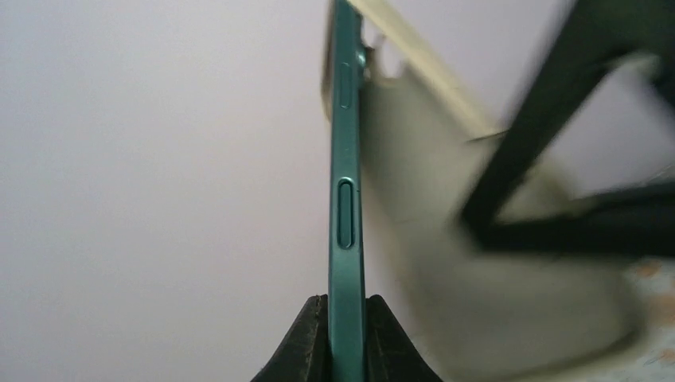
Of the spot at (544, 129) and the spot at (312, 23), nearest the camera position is the spot at (544, 129).
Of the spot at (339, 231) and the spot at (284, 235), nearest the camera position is the spot at (339, 231).
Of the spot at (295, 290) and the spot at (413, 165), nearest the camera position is the spot at (413, 165).
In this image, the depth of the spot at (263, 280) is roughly 0.473 m.
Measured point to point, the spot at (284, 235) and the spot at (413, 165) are 0.356 m apart.
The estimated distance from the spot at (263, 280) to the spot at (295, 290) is 0.047 m.
